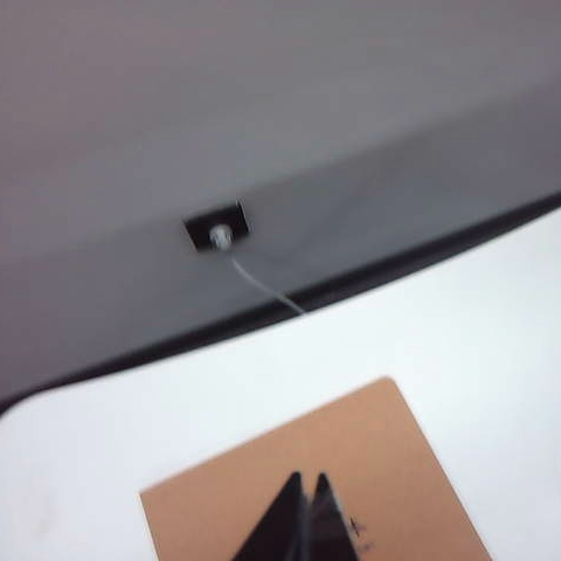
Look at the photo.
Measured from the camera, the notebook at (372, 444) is 35.9cm away.
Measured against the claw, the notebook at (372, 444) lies right.
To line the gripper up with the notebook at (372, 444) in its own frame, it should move 1.7cm right and 19.1cm down.
